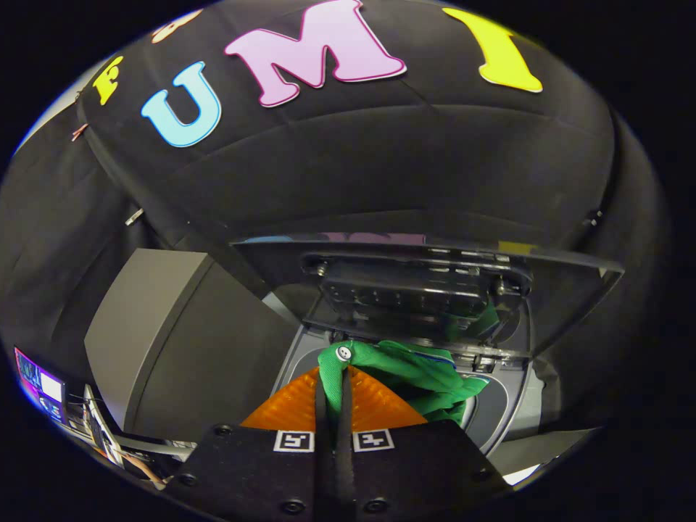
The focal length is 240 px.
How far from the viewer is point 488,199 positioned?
553 millimetres

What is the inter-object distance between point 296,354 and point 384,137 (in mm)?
584

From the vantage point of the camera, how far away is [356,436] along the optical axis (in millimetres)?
62

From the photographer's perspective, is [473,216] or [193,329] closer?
[193,329]

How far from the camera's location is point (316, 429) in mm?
70

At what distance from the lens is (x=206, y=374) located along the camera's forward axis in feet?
0.81

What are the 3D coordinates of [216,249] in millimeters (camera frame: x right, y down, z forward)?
(-665, -72, 1078)

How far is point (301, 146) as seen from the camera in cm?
56.1

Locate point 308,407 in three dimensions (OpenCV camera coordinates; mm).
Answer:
(-17, 77, 88)

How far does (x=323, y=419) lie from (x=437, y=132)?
2.008ft

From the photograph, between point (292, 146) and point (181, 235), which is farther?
point (181, 235)

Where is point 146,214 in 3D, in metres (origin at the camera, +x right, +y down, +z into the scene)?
(-1.003, -0.289, 0.856)

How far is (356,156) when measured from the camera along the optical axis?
0.56 m

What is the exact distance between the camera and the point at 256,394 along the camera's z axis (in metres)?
0.33

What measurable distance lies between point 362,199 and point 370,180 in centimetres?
8.2

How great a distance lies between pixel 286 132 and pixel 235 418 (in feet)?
2.43

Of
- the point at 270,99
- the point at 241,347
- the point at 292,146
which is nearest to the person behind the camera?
the point at 241,347

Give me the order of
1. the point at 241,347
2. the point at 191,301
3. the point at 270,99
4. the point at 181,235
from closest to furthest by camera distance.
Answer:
the point at 191,301
the point at 241,347
the point at 270,99
the point at 181,235

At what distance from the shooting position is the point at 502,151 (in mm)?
440

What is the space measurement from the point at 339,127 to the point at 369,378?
59.2 centimetres

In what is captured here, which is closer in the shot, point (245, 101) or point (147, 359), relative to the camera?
point (147, 359)

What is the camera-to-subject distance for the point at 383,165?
568 mm

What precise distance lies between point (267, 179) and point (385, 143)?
380 mm
